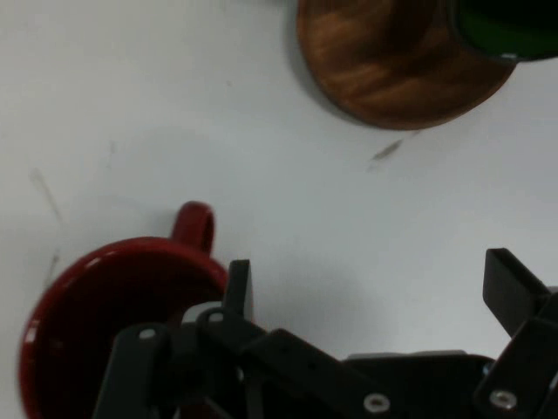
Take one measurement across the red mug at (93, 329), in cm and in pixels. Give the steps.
Real size: about 12.5 cm
Edges: (21, 396), (214, 218)
Size in pixels = sqrt((214 - 21)^2 + (396 - 218)^2) = 263 px
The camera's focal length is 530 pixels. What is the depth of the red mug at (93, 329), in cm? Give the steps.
Depth = focal length * real size / size in pixels = 530 * 12.5 / 263 = 25.2 cm
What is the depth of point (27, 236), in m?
0.323
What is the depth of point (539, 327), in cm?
11.7
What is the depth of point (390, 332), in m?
0.311
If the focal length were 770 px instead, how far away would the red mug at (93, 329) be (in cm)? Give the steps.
Depth = focal length * real size / size in pixels = 770 * 12.5 / 263 = 36.6 cm
